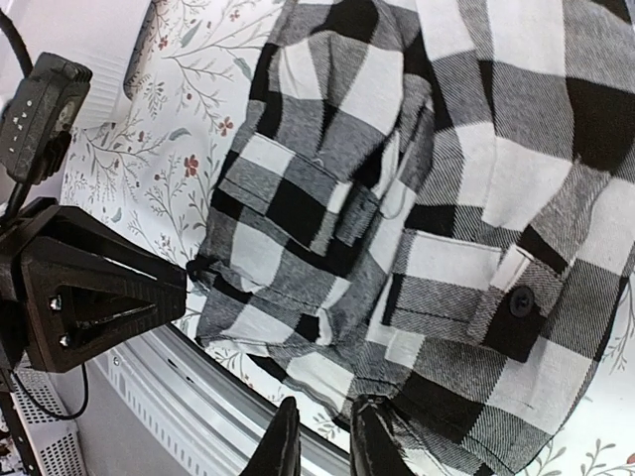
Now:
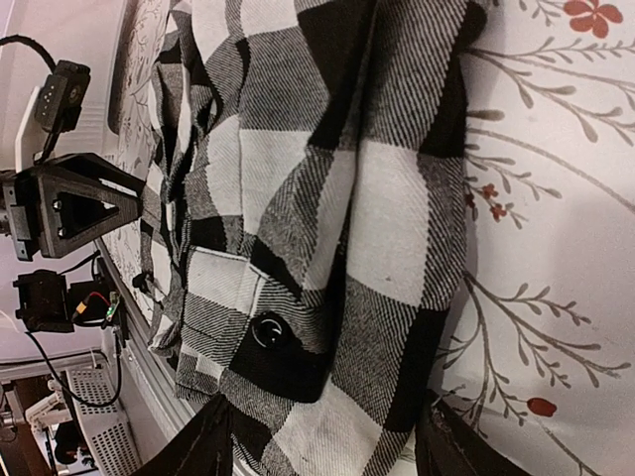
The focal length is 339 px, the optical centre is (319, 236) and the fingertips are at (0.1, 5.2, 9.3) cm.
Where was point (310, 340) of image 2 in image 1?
[551, 306]
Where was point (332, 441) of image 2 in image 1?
[550, 384]
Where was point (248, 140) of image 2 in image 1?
[503, 147]
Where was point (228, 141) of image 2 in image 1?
[487, 143]
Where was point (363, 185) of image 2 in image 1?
[603, 203]
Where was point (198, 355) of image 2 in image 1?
[393, 343]
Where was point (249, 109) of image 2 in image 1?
[509, 124]
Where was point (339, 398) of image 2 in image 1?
[554, 350]
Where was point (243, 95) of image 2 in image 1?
[499, 110]
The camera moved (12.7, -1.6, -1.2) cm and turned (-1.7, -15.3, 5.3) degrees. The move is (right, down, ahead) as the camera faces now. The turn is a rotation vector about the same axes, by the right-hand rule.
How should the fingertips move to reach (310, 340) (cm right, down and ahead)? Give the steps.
Match in image 1: (551, 306)
Lens distortion: too large to triangulate
Depth: about 9.8 cm
Right of the camera = (x - centre x) * depth / focal length = (310 - 319) * 9.8 / 339 = -0.3 cm
Down from the camera = (y - centre y) * depth / focal length = (340 - 236) * 9.8 / 339 = 3.0 cm
From the fingertips = (right, down, depth) - fingertips = (-0.3, 3.0, 9.8) - (0.1, 5.2, 9.3) = (-0.4, -2.2, 0.5) cm
If I closed now, would that point be between the fingertips? maybe
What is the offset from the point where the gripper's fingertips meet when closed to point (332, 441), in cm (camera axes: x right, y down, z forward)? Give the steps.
Match in image 1: (550, 384)
Lens distortion: too large to triangulate
Depth: about 9.6 cm
Right of the camera: about 0.4 cm
Down from the camera: about 6.6 cm
From the fingertips = (right, down, depth) - fingertips = (0.4, 6.6, 9.6) - (0.1, 5.2, 9.3) = (0.3, 1.4, 0.3) cm
If I closed now, would that point be between the fingertips? maybe
